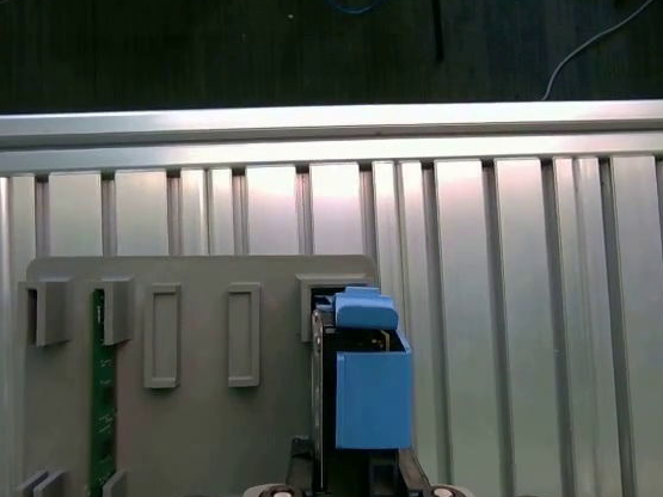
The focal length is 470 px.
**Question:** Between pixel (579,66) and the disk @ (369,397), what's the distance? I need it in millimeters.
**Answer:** 1348

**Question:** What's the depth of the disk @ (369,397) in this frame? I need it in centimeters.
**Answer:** 12.2

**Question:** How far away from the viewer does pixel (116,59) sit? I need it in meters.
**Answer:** 1.089

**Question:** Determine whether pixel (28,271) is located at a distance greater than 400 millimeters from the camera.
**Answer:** no

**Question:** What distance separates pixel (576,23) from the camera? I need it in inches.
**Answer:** 47.9

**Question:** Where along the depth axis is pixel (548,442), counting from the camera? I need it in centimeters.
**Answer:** 29.7

